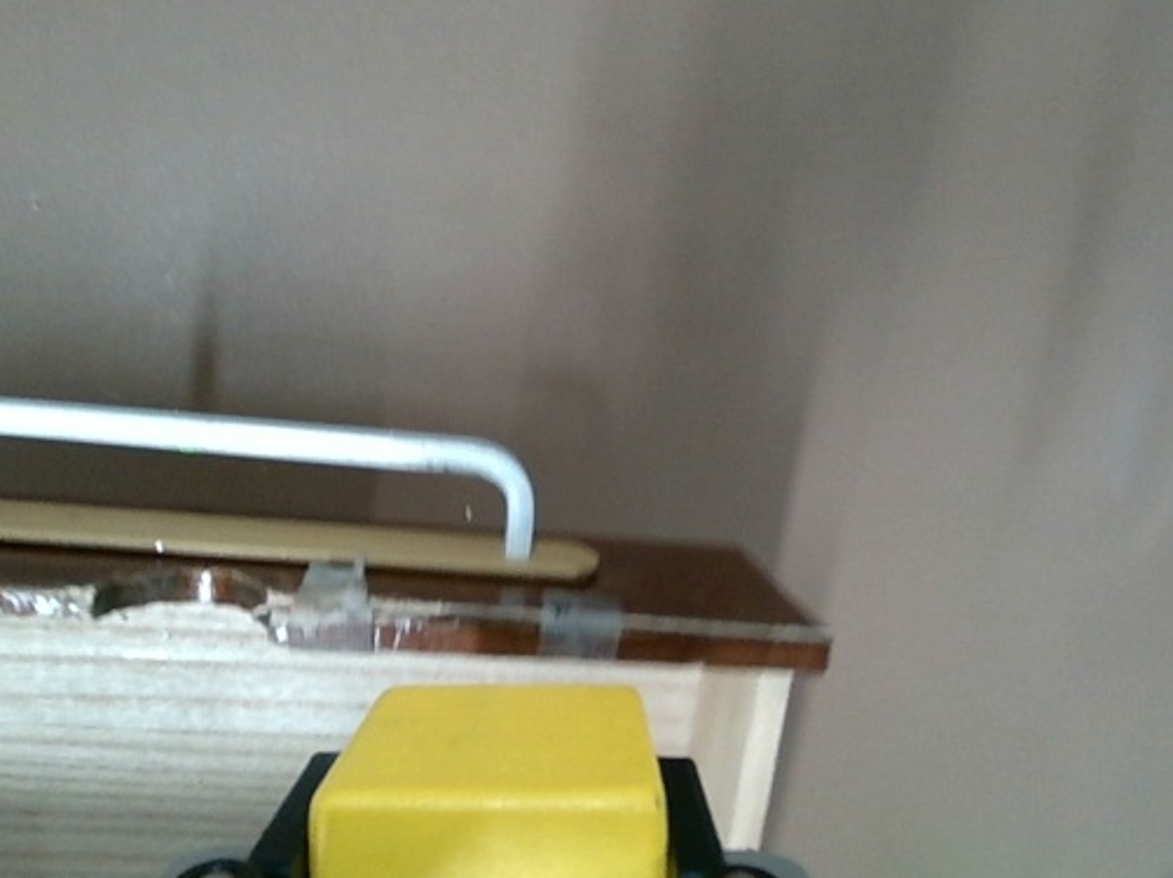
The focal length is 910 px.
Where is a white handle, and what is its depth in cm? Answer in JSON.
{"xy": [310, 443], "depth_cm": 24.3}
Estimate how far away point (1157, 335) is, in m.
0.425
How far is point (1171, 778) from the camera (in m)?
0.499
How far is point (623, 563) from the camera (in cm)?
27.2
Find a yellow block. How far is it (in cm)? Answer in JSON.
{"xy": [485, 818], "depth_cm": 12.2}
